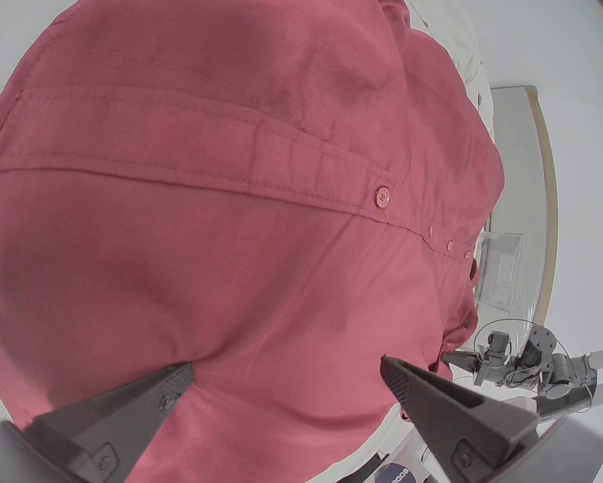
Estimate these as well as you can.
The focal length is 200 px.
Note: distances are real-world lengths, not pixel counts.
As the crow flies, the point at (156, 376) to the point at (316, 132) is 4.5 inches.
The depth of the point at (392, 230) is 5.0 inches.
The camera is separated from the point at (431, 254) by 7.6 inches.
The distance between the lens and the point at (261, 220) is 2.9 inches.
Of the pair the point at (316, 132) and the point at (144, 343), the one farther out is the point at (316, 132).
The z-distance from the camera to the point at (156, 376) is 2.1 inches.
